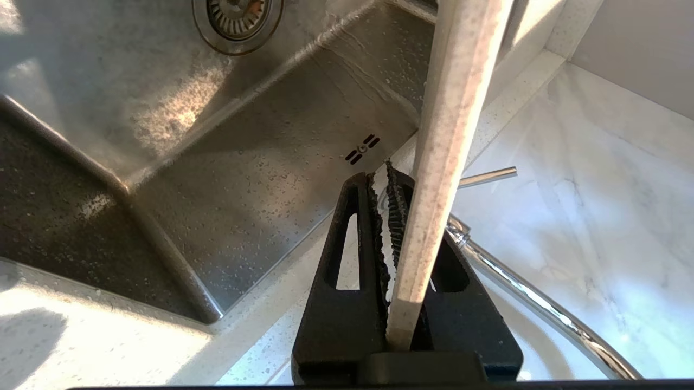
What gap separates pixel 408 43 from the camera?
19.50 inches

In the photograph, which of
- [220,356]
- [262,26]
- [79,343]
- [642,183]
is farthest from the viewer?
[642,183]

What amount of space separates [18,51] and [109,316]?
228mm

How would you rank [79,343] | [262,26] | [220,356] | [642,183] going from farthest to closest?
1. [642,183]
2. [262,26]
3. [220,356]
4. [79,343]

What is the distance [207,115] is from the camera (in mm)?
431

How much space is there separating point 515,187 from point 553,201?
5.3 cm

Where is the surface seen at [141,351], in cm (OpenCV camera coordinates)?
(-14.9, 11.3, 25.1)

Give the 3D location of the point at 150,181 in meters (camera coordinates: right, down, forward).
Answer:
(-0.234, -0.018, 0.415)

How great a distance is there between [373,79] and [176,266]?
33.2cm

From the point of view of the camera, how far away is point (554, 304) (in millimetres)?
363

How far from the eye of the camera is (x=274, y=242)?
382 millimetres

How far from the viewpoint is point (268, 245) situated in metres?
0.381

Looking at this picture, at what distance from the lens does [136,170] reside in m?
0.402

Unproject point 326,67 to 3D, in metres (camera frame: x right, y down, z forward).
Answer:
(-0.028, -0.177, 0.481)

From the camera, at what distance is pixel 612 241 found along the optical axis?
17.85 inches

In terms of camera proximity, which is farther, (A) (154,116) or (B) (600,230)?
(B) (600,230)

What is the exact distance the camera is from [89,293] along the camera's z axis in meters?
0.197

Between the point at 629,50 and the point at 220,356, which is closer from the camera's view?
the point at 220,356

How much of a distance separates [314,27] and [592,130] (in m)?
0.450

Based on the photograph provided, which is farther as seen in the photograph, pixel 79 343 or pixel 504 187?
pixel 504 187

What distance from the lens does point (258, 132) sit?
0.440 m

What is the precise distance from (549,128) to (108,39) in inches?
22.88

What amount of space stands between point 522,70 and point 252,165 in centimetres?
46.8
